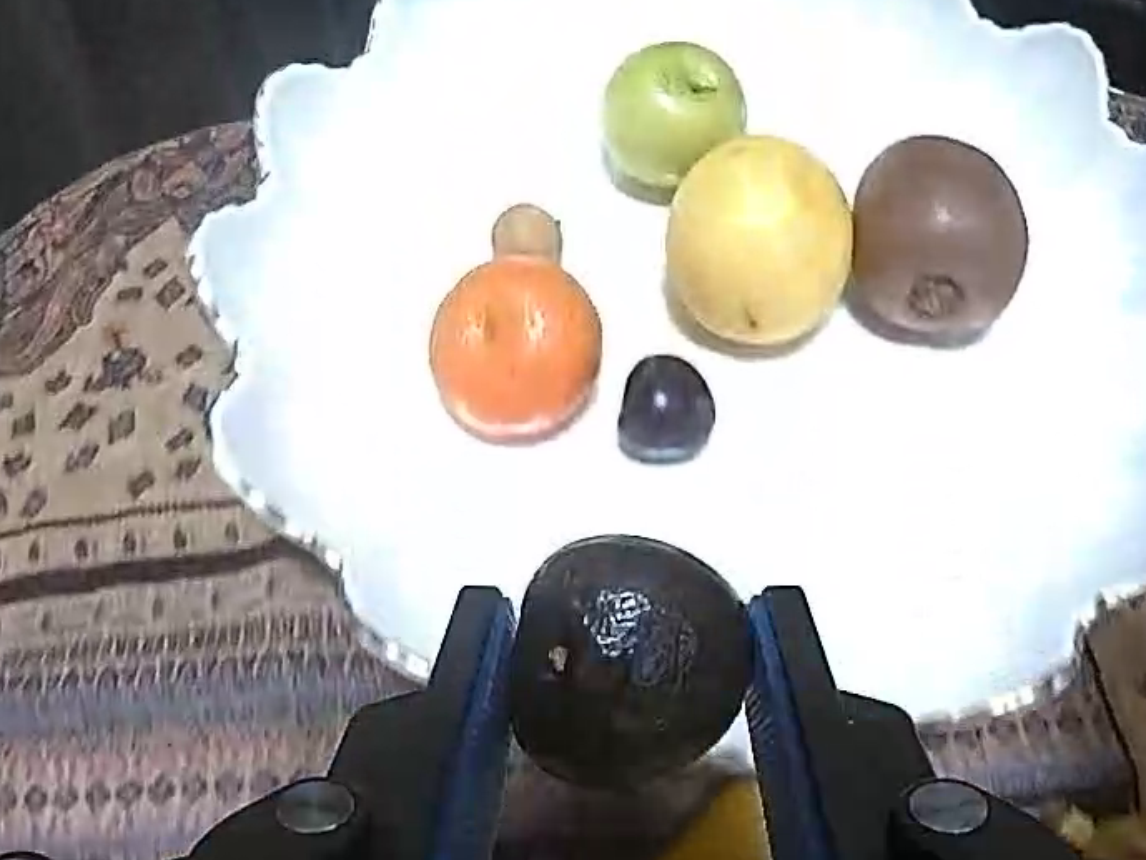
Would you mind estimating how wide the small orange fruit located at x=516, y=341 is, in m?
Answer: 0.045
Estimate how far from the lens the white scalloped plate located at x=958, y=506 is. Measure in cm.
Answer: 27.6
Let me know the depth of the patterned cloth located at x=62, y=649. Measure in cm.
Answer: 24.6
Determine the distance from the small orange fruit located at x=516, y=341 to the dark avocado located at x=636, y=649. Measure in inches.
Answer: 6.5
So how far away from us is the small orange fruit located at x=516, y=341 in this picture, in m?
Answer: 0.265
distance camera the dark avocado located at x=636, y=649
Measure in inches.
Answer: 4.2
